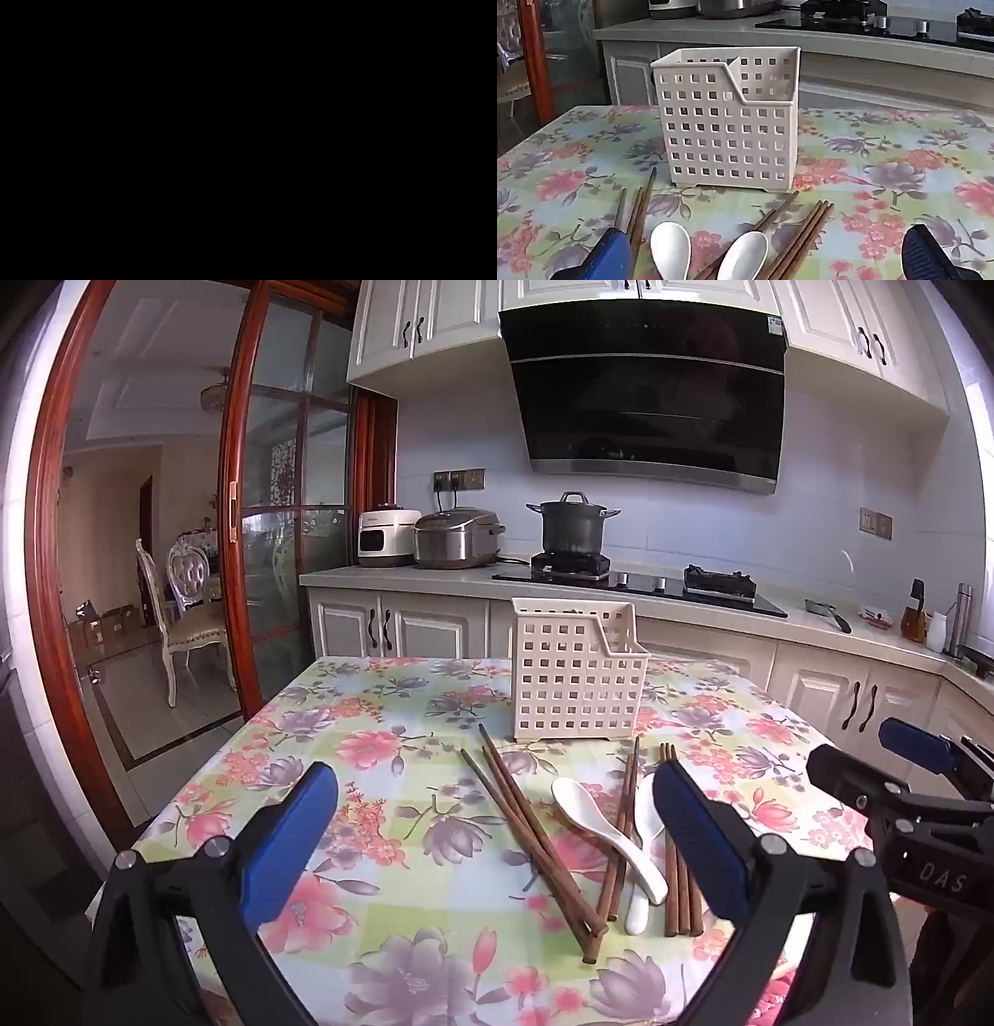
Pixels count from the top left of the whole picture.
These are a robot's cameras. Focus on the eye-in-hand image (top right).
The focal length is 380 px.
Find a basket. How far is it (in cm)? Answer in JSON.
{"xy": [728, 120], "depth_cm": 39.4}
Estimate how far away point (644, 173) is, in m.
0.476
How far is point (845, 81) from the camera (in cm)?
88.2
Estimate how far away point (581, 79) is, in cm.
158.3
